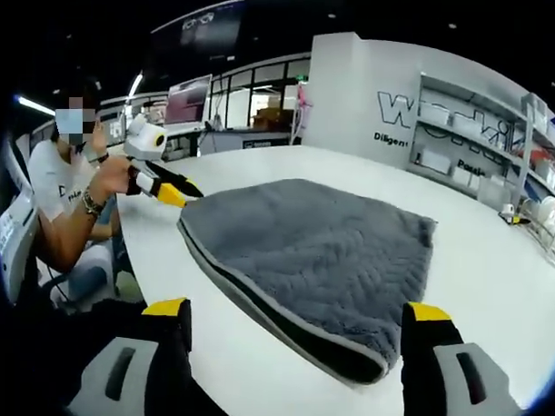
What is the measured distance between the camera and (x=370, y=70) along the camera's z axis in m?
2.079

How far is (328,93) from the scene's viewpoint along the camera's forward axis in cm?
257.9

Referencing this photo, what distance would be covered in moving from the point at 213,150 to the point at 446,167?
10.853ft

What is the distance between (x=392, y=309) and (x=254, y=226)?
204 millimetres

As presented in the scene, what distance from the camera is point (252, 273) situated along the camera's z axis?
0.184 m

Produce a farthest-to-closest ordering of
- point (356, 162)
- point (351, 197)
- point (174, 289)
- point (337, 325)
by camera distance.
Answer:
point (356, 162)
point (351, 197)
point (174, 289)
point (337, 325)

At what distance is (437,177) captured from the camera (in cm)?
170.1

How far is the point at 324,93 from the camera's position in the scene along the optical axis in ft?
8.558

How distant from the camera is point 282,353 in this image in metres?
0.115

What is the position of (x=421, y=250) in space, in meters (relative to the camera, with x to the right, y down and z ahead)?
(0.219, 0.063, 0.227)

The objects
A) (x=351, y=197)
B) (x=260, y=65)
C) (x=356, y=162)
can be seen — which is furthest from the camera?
(x=260, y=65)

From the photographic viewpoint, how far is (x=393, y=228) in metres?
0.288

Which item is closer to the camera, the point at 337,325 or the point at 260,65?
the point at 337,325

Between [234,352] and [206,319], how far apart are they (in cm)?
4.1

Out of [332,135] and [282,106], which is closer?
[332,135]

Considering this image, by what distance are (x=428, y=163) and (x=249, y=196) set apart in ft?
8.009

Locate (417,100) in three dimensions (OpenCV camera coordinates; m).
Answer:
(1.849, -1.504, 1.776)

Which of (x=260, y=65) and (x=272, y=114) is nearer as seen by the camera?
(x=272, y=114)

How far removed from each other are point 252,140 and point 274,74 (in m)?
2.479

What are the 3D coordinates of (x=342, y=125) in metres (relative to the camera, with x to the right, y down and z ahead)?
(0.986, -1.282, 2.648)

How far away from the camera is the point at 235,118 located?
4.827 m

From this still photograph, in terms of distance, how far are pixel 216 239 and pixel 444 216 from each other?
1.786 ft

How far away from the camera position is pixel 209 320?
13.8 centimetres
